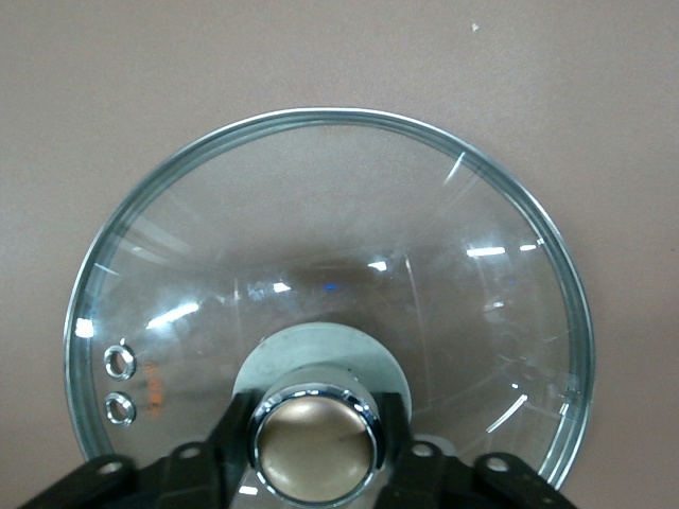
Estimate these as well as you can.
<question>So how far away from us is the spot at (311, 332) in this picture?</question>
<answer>The depth is 152 millimetres.</answer>
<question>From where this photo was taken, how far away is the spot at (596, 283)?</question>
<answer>Maybe 188 millimetres.</answer>
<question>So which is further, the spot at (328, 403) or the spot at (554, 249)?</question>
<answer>The spot at (554, 249) is further.</answer>
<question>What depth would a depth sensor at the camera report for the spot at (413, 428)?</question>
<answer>Approximately 195 millimetres.</answer>
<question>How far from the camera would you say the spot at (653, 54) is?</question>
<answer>Approximately 177 millimetres.</answer>
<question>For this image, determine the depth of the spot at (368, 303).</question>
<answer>I'd say 187 millimetres.</answer>
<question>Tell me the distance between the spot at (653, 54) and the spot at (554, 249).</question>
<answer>Roughly 93 millimetres.</answer>
